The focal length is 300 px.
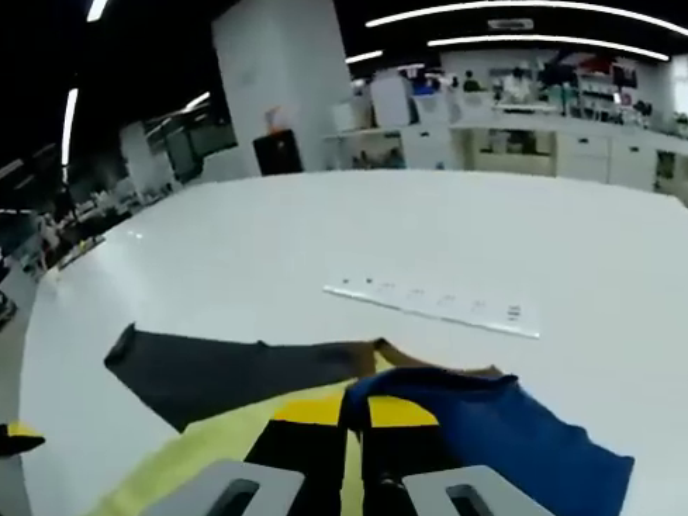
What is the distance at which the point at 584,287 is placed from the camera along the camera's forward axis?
0.954ft

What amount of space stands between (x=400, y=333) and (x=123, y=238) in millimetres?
1239

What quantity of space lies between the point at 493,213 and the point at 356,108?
2110mm

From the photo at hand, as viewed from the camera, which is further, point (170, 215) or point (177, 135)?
point (177, 135)

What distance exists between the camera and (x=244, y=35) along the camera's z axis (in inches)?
89.30

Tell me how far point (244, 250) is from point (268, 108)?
8.119 feet

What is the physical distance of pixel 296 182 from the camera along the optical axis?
3.521 ft

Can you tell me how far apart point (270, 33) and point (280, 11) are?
258mm

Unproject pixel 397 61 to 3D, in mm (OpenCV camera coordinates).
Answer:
(1033, -3831, 4837)

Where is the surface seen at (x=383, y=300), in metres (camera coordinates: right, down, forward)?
(0.049, 0.053, 0.369)

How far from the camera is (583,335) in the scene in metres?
0.233

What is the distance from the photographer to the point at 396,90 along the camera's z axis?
199.3 centimetres

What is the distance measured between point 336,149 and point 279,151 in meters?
0.570

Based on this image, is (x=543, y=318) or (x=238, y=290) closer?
(x=543, y=318)

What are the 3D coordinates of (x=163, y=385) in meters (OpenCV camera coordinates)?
(-0.217, 0.155, 0.290)

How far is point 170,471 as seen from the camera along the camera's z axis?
187mm

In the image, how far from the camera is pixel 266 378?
286 mm

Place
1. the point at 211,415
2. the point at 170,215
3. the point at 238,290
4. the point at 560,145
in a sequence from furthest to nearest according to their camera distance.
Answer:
the point at 560,145 → the point at 170,215 → the point at 238,290 → the point at 211,415

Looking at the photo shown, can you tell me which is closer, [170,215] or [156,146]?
[170,215]

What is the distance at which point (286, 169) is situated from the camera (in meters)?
2.567

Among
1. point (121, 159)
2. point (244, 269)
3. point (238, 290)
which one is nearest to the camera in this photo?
point (238, 290)

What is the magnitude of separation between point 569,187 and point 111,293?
1142 mm

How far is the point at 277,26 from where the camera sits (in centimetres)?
209.6
